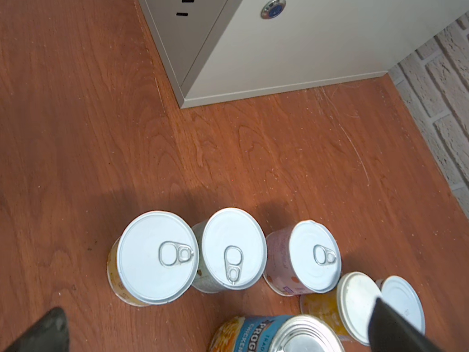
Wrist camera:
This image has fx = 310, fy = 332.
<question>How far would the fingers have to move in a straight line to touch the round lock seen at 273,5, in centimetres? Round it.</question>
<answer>28 centimetres</answer>
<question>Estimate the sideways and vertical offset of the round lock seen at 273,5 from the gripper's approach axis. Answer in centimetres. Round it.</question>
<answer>right: 6 centimetres / up: 7 centimetres</answer>
